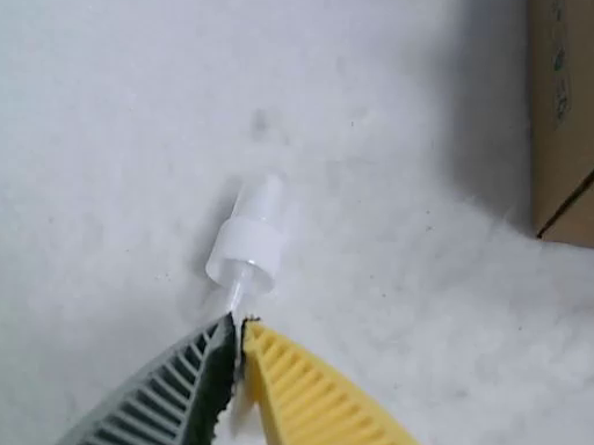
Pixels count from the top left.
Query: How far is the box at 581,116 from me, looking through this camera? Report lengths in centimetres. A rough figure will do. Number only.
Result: 17
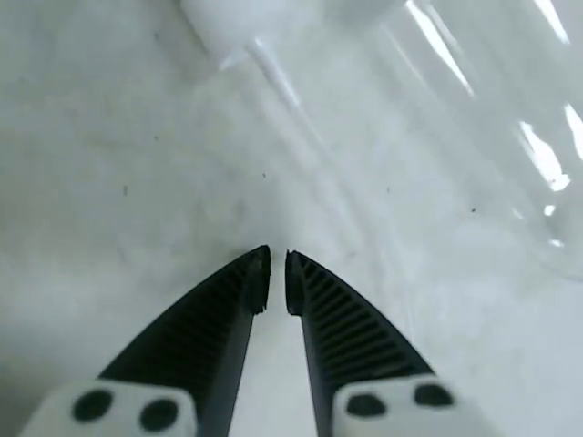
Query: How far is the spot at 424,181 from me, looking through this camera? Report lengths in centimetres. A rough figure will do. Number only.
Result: 15
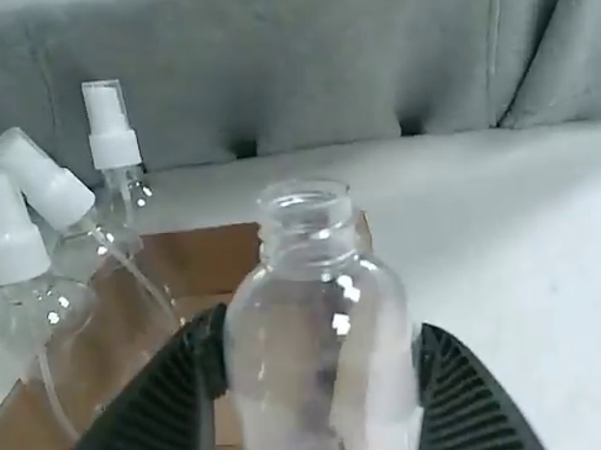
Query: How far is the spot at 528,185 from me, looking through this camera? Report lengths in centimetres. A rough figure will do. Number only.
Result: 42
